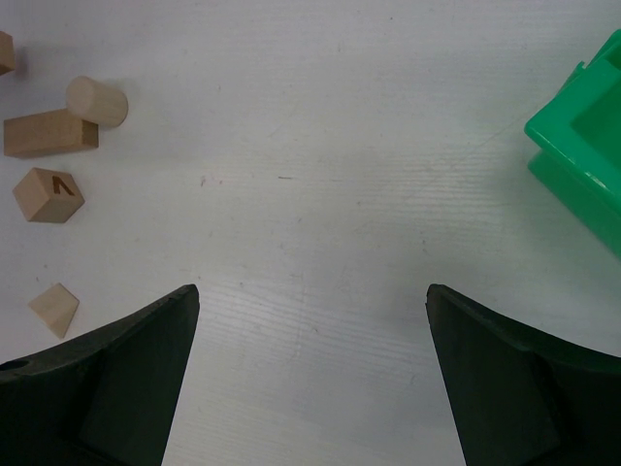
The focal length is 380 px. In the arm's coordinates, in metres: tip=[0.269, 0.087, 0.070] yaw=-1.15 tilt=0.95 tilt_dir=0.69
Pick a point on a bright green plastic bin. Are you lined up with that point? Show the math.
Bright green plastic bin: pixel (583, 146)
Spot straight below the gripper: (364, 273)
Offset right in the picture ~ 0.093 m
Offset up in the picture ~ 0.049 m
Picture right, in the arm's axes = (cos(yaw), sin(yaw)) = (cos(-1.15), sin(-1.15)) = (0.408, -0.913)
Picture up, in the arm's axes = (-sin(yaw), cos(yaw)) = (0.913, 0.408)
Move = offset right * picture right + offset up * picture up = 0.093 * (0.408, -0.913) + 0.049 * (0.913, 0.408) = (0.083, -0.065) m
Target = tip + move = (0.269, 0.087) + (0.083, -0.065) = (0.352, 0.022) m
Distance to move = sqrt(0.083**2 + (-0.065)**2) = 0.105 m
Lined up (within 0.02 m)? 0.105 >= 0.02, so no
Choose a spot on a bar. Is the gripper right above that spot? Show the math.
Bar: pixel (51, 133)
Spot straight below the gripper: (364, 273)
Offset right in the picture ~ -0.249 m
Offset up in the picture ~ 0.106 m
Picture right, in the arm's axes = (cos(yaw), sin(yaw)) = (cos(-1.15), sin(-1.15)) = (0.408, -0.913)
Picture up, in the arm's axes = (-sin(yaw), cos(yaw)) = (0.913, 0.408)
Move = offset right * picture right + offset up * picture up = -0.249 * (0.408, -0.913) + 0.106 * (0.913, 0.408) = (-0.005, 0.271) m
Target = tip + move = (0.269, 0.087) + (-0.005, 0.271) = (0.264, 0.358) m
Distance to move = sqrt((-0.005)**2 + 0.271**2) = 0.271 m
Lined up (within 0.02 m)? 0.271 >= 0.02, so no
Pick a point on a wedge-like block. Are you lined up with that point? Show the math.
Wedge-like block: pixel (55, 308)
Spot straight below the gripper: (364, 273)
Offset right in the picture ~ -0.251 m
Offset up in the picture ~ -0.034 m
Picture right, in the arm's axes = (cos(yaw), sin(yaw)) = (cos(-1.15), sin(-1.15)) = (0.408, -0.913)
Picture up, in the arm's axes = (-sin(yaw), cos(yaw)) = (0.913, 0.408)
Move = offset right * picture right + offset up * picture up = -0.251 * (0.408, -0.913) + (-0.034) * (0.913, 0.408) = (-0.133, 0.215) m
Target = tip + move = (0.269, 0.087) + (-0.133, 0.215) = (0.136, 0.302) m
Distance to move = sqrt((-0.133)**2 + 0.215**2) = 0.253 m
Lined up (within 0.02 m)? 0.253 >= 0.02, so no
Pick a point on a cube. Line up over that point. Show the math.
Cube: pixel (49, 195)
Spot straight below the gripper: (364, 273)
Offset right in the picture ~ -0.234 m
Offset up in the picture ~ 0.054 m
Picture right, in the arm's axes = (cos(yaw), sin(yaw)) = (cos(-1.15), sin(-1.15)) = (0.408, -0.913)
Picture up, in the arm's axes = (-sin(yaw), cos(yaw)) = (0.913, 0.408)
Move = offset right * picture right + offset up * picture up = -0.234 * (0.408, -0.913) + 0.054 * (0.913, 0.408) = (-0.046, 0.236) m
Target = tip + move = (0.269, 0.087) + (-0.046, 0.236) = (0.223, 0.323) m
Distance to move = sqrt((-0.046)**2 + 0.236**2) = 0.240 m
Lined up to begin with (within 0.02 m)? 0.240 >= 0.02, so no
